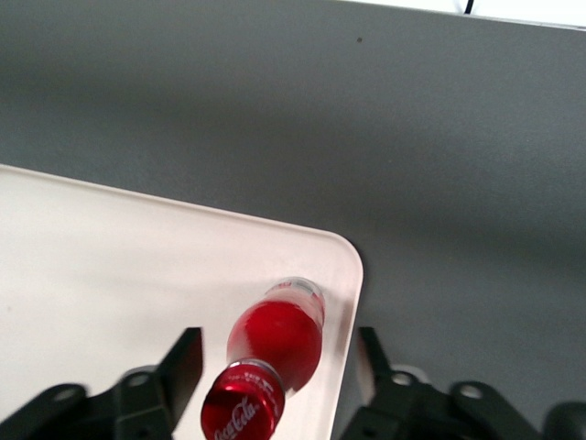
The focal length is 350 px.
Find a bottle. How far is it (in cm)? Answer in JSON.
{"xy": [273, 352], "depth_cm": 16.8}
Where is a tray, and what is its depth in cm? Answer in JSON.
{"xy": [108, 269], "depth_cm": 31.4}
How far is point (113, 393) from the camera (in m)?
0.099
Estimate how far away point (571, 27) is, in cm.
30.3
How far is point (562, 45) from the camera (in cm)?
30.1
